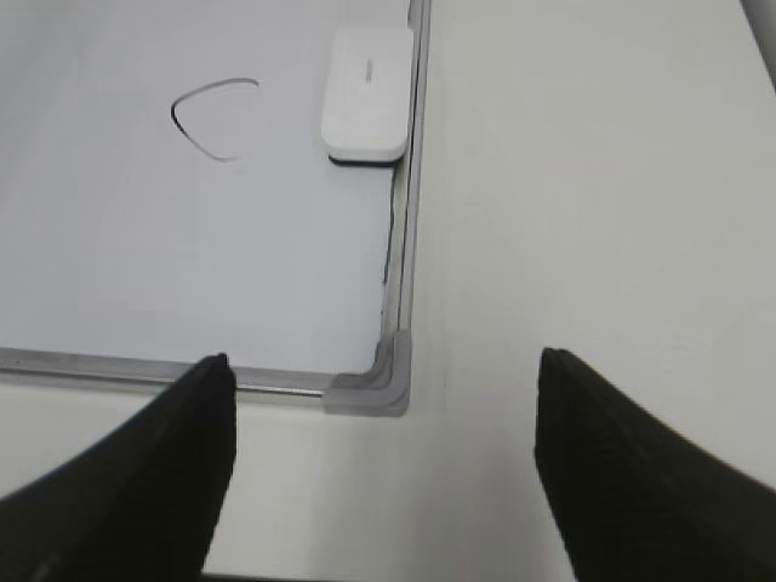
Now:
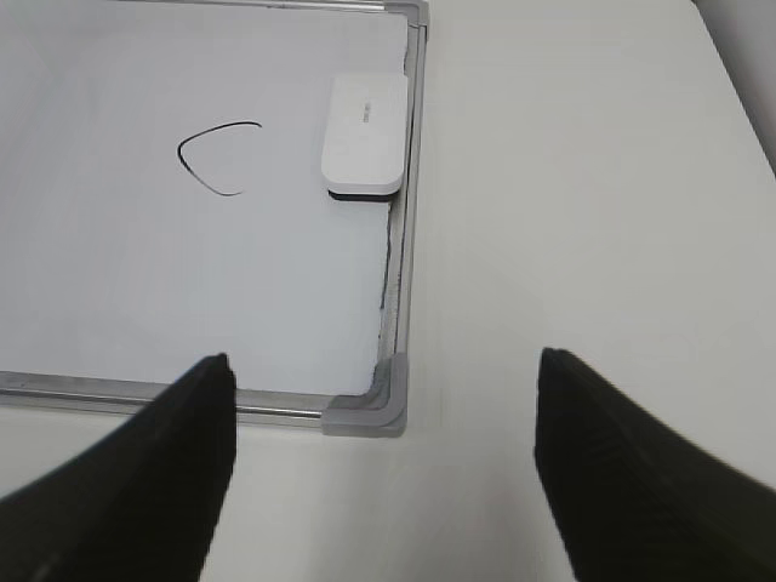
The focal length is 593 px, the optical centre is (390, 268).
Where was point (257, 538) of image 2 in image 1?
[259, 518]
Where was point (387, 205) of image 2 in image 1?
[390, 171]
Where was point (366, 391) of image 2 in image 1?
[368, 369]
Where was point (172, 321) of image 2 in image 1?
[169, 296]
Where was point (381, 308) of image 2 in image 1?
[383, 282]
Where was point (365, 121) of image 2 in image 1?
[368, 80]
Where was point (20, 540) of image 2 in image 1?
on the gripper
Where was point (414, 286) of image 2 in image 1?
[418, 259]
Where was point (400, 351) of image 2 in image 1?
[403, 328]
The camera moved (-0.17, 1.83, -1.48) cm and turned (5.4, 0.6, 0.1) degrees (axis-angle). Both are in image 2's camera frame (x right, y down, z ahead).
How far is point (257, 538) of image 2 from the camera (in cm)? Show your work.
Same point in image 1: (259, 518)
Lens distortion: small
Corrected for the turn = (259, 518) rotated by (-5.4, -0.6, -0.1) degrees = (247, 588)
Disparity in y = 588 - 538 = 50 px
Pixels from centre = 588 - 268 = 320 px
Depth = (focal length * move down - pixels from centre * move ahead) / disparity = (593 * 1.83 - 320 * (-1.48)) / 50 = (1085.19 - (-473.6)) / 50 = 1558.79 / 50 = 31.2 cm
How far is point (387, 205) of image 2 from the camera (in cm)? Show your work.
Same point in image 1: (390, 171)
Lens distortion: small
Corrected for the turn = (390, 171) rotated by (-5.4, -0.6, -0.1) degrees = (384, 228)
Disparity in y = 228 - 205 = 23 px
Pixels from centre = 228 - 268 = -40 px
Depth = (focal length * move down - pixels from centre * move ahead) / disparity = (593 * 1.83 - (-40) * (-1.48)) / 23 = (1085.19 - 59.2) / 23 = 1025.99 / 23 = 44.6 cm
